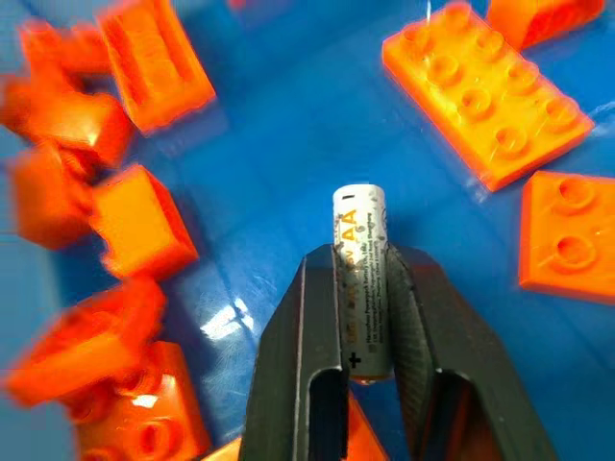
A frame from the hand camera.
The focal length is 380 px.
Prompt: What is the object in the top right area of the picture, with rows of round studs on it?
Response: It is an orange toy building brick.

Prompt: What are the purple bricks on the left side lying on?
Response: They're orange, not purple, on a blue surface.

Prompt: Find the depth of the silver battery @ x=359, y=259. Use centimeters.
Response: 9.0 cm

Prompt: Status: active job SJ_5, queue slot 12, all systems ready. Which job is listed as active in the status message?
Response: SJ_5

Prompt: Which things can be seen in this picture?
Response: There are several toy building bricks, a battery, dark gripper jaws and a blue surface.

